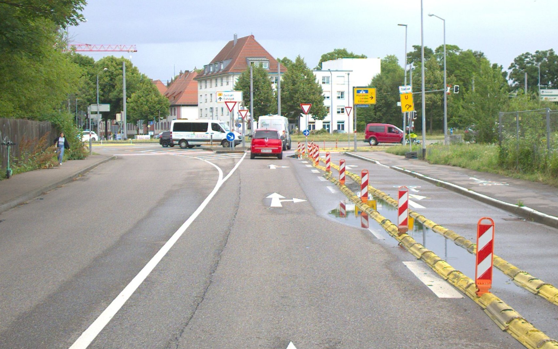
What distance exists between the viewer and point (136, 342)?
25.8 feet

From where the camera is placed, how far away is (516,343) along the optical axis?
794cm

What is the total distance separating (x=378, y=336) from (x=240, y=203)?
1368 cm

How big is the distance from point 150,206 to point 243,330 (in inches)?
519

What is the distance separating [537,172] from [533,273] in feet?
65.6

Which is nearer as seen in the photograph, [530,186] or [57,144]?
[530,186]

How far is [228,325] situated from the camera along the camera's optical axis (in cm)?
845

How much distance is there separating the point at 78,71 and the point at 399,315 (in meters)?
25.9

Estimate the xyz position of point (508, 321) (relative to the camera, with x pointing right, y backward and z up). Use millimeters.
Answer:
(1792, -8833, -1143)

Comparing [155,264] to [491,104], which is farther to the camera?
[491,104]

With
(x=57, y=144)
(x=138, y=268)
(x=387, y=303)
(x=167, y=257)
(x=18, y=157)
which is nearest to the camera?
(x=387, y=303)

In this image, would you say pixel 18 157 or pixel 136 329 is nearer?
pixel 136 329

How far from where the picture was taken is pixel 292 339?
789 cm

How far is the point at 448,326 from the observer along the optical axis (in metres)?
8.64

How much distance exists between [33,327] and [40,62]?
23014mm

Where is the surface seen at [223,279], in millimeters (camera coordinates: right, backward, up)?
(-542, -11004, -1017)

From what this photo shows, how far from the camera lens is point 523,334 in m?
8.25

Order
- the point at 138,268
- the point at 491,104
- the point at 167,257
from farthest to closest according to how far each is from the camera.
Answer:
the point at 491,104 → the point at 167,257 → the point at 138,268

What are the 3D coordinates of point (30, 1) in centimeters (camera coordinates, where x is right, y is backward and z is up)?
(-577, -2615, 400)

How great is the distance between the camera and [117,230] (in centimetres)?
1627

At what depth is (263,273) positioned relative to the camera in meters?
11.5

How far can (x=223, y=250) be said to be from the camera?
44.7ft

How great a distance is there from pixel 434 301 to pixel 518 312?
3.68ft
